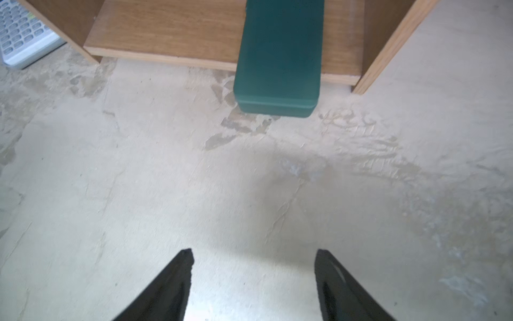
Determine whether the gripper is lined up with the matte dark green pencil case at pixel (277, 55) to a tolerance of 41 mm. No.
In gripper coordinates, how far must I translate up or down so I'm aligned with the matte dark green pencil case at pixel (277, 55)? Up 0.094 m.
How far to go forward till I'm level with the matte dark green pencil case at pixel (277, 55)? Around 0.114 m.
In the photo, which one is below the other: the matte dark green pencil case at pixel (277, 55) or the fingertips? The fingertips.
